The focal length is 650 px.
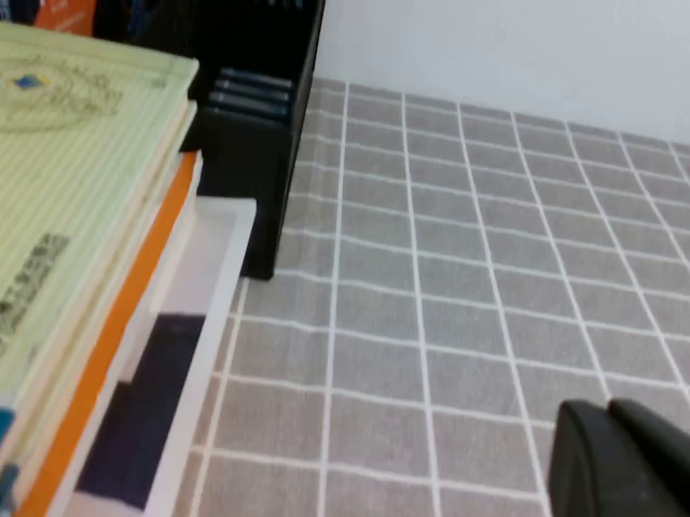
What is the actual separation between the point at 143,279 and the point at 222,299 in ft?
0.159

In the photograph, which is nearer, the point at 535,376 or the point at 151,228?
the point at 151,228

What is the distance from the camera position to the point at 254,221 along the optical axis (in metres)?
0.322

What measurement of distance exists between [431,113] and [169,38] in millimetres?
255

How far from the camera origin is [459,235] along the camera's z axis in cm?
42.2

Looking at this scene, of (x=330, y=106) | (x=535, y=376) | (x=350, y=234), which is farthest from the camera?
(x=330, y=106)

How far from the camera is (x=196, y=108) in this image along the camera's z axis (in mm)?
277

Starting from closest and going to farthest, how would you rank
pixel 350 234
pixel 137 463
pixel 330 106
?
1. pixel 137 463
2. pixel 350 234
3. pixel 330 106

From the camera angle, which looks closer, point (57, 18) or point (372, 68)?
point (57, 18)

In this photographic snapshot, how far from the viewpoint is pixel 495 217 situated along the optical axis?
44.7cm

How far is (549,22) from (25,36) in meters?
0.404

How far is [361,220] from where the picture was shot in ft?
1.359

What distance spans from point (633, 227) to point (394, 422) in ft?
0.891

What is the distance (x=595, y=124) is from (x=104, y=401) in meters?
0.508

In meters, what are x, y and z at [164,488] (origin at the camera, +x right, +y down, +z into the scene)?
(-0.055, 0.067, 0.205)

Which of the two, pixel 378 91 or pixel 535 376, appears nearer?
pixel 535 376

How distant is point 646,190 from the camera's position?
0.518 m

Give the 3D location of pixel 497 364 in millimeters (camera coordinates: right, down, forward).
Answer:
(80, 47, 339)

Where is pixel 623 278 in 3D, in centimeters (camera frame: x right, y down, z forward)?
(17.9, 0.3, 42.0)

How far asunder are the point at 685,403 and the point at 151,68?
0.307 meters

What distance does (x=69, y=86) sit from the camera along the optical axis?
23.8 centimetres

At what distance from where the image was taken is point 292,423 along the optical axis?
286mm

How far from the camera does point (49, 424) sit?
0.554ft
